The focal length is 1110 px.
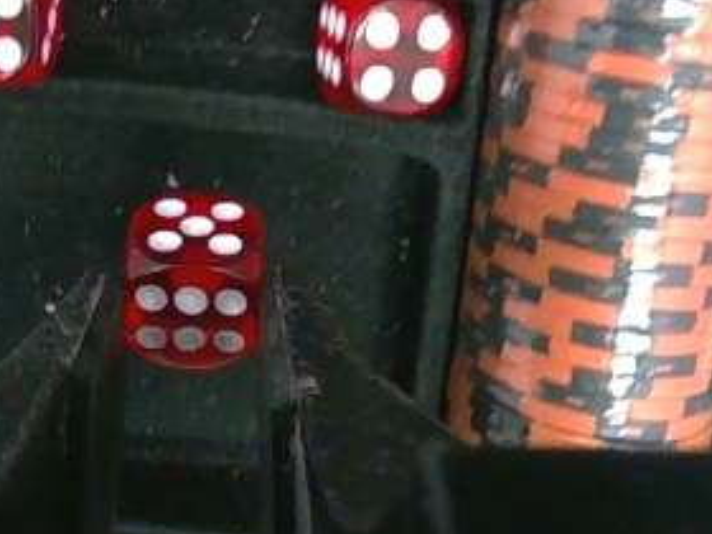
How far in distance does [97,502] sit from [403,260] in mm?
89

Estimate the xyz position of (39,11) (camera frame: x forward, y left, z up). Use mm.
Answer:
(152, 45, 36)

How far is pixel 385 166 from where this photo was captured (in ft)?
0.594

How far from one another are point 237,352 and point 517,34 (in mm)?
57

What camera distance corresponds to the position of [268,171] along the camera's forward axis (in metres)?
0.181

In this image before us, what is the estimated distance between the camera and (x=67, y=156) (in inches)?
7.06

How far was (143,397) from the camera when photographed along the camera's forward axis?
7.82 inches

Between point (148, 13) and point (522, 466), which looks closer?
point (522, 466)

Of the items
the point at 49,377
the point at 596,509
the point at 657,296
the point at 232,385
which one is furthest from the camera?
the point at 232,385

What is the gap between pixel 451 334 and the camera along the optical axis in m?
0.175

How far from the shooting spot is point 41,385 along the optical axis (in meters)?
0.097

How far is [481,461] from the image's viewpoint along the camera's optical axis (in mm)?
36

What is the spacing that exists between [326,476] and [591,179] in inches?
3.02

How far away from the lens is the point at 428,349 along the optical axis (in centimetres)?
17.7

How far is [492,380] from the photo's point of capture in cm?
16.3

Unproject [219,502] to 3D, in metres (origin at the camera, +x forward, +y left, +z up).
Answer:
(0.195, 0.024, -0.041)

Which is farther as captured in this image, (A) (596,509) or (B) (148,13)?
(B) (148,13)

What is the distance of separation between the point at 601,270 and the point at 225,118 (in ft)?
0.194

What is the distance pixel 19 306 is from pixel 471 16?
3.67 inches

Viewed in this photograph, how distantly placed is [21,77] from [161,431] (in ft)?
0.246

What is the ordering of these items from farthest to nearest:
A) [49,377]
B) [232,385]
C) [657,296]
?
[232,385]
[657,296]
[49,377]

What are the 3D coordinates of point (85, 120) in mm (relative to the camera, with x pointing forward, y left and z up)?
(177, 45, 24)

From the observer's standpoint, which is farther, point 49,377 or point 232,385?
point 232,385
